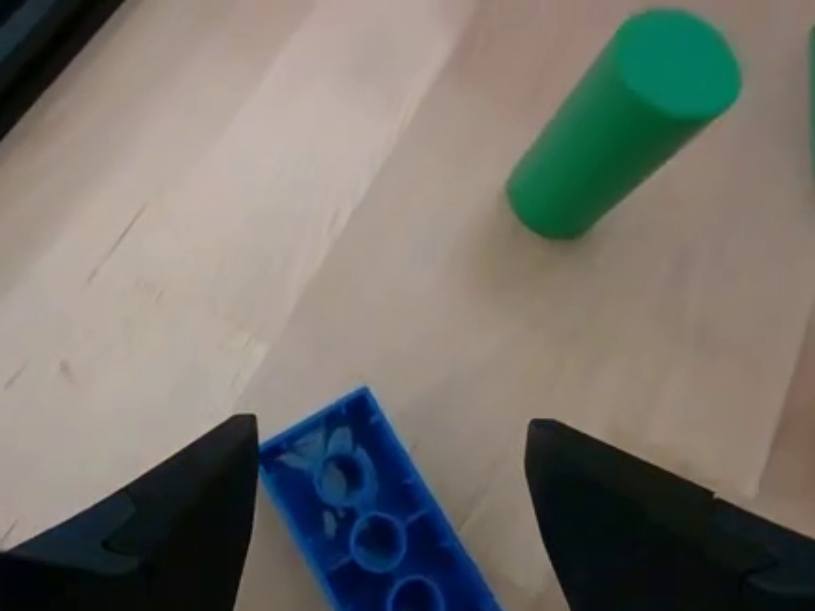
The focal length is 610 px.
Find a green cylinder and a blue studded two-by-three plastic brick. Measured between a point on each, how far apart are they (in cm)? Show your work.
Green cylinder: pixel (660, 85), depth ≈ 13.3 cm
Blue studded two-by-three plastic brick: pixel (374, 533), depth ≈ 13.4 cm
Offset across the image ≈ 11.8 cm
Depth offset = 13.4 - 13.3 = 0.1 cm
Total distance = √(offset across the image² + depth offset²) = √(11.8² + 0.1²) = 11.8 cm
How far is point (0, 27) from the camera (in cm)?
16.9
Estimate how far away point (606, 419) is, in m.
0.17
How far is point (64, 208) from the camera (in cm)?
17.4
